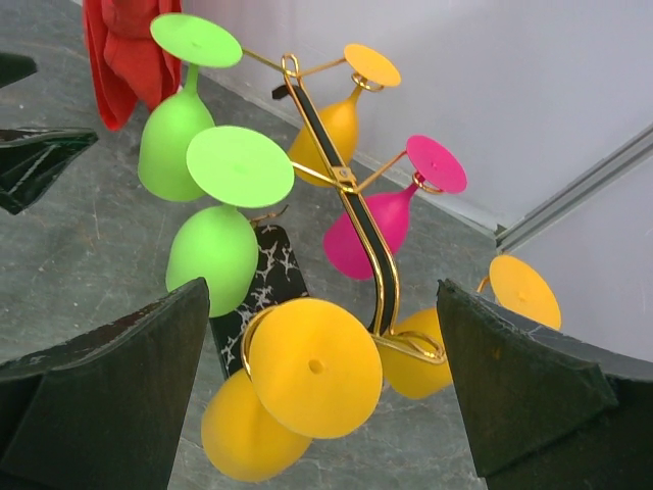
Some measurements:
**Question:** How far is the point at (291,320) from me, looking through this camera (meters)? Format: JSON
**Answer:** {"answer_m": 0.217}

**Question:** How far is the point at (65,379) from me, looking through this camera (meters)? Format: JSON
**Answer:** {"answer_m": 0.067}

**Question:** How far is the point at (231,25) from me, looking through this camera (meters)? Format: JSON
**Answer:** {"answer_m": 0.662}

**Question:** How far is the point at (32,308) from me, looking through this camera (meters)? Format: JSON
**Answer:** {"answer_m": 0.439}

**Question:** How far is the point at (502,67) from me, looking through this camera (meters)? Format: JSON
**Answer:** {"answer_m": 0.606}

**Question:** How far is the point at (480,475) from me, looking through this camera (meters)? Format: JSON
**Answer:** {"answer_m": 0.111}

